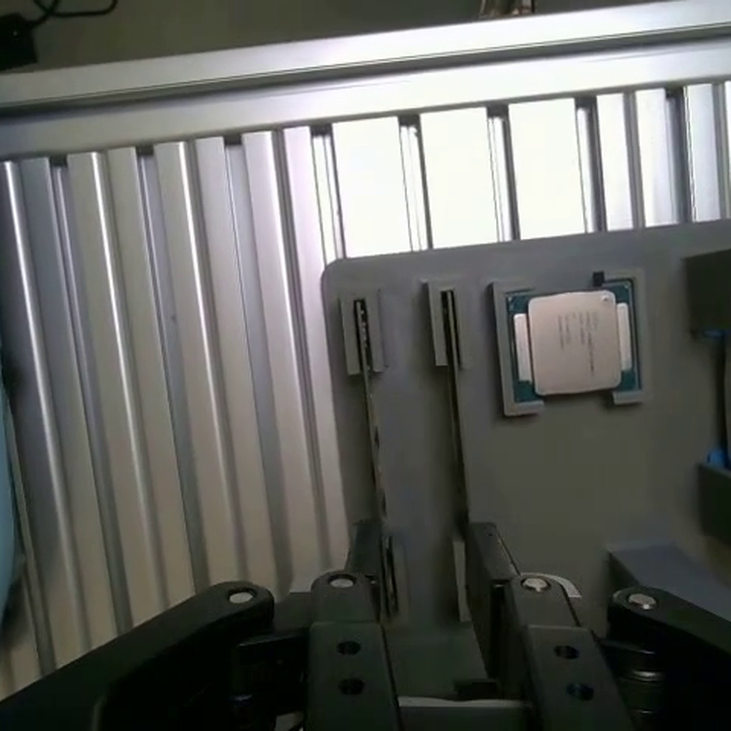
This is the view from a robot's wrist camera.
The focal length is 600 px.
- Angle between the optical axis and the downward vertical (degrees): 3
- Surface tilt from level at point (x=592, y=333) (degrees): 1
